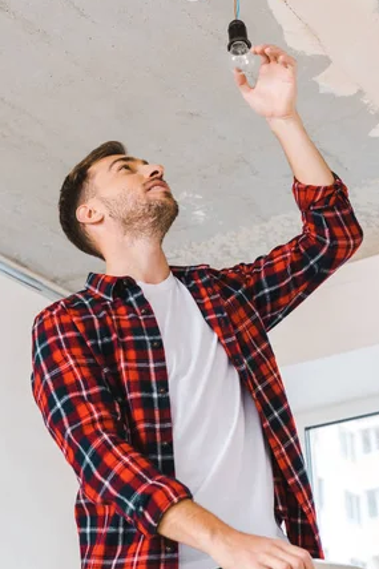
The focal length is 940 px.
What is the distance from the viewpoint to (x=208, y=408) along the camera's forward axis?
150cm

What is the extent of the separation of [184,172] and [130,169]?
3.51ft

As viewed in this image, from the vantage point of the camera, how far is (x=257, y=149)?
2.85m

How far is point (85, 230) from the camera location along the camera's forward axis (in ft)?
6.26

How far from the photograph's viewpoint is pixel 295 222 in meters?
3.24

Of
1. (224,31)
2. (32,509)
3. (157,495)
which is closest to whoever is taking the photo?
(157,495)

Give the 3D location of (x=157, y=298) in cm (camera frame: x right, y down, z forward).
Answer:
(-6, 2, 166)

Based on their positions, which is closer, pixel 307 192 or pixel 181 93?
pixel 307 192

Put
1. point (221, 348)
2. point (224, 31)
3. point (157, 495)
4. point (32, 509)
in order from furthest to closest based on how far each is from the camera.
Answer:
point (32, 509), point (224, 31), point (221, 348), point (157, 495)

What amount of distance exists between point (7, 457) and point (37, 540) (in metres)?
0.29

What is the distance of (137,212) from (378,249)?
1.75 meters

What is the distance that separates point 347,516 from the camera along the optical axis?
3.47m

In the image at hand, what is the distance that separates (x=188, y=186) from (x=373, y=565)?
151 cm

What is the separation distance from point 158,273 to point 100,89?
102cm

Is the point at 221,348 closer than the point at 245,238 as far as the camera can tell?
Yes

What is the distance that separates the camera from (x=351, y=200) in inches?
123

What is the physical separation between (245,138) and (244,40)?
3.65 ft

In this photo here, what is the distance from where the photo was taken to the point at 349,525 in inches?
136

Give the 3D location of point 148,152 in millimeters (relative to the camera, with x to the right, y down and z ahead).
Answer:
(-125, -403, 2868)

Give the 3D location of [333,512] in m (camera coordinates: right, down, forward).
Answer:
(0.54, 0.86, 3.52)

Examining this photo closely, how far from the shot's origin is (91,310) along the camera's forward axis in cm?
157

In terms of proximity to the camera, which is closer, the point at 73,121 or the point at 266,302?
the point at 266,302

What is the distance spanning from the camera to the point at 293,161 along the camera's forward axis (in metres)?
1.75
